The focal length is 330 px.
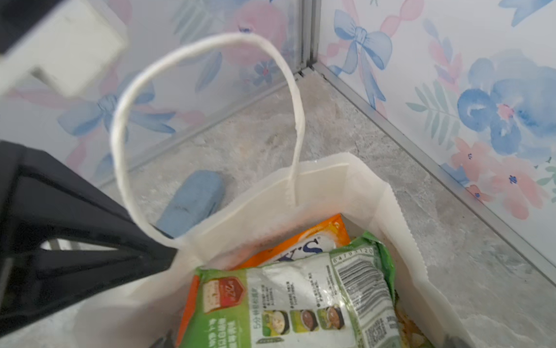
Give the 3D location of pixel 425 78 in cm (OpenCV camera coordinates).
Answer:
(23.5, -14.2, 49.4)

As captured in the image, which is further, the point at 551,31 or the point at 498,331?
the point at 498,331

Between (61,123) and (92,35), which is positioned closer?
(92,35)

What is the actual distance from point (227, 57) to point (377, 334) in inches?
21.03

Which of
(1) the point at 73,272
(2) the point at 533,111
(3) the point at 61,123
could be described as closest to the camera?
(1) the point at 73,272

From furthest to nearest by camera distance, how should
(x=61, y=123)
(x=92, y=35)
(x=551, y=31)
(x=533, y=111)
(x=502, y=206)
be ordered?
(x=61, y=123) → (x=502, y=206) → (x=533, y=111) → (x=551, y=31) → (x=92, y=35)

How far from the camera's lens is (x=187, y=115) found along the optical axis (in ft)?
2.12

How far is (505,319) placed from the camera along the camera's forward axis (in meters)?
0.40

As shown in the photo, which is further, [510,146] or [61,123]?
[61,123]

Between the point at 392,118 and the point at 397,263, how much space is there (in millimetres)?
423

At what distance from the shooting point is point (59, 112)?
50.3cm

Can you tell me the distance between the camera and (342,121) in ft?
1.92

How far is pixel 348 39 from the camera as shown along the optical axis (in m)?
0.60

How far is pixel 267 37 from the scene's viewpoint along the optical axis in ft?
2.11

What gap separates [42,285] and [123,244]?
0.120 ft

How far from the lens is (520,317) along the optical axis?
39.5 centimetres

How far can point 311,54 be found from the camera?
0.70 metres

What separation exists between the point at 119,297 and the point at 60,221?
0.221ft

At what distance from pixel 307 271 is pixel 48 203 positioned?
0.487 ft

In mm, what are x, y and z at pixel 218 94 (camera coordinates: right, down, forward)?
(-113, -146, 659)

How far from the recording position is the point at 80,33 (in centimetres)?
11.1

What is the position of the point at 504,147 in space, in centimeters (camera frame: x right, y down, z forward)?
(32.3, -3.6, 43.0)

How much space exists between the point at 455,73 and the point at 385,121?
0.520ft
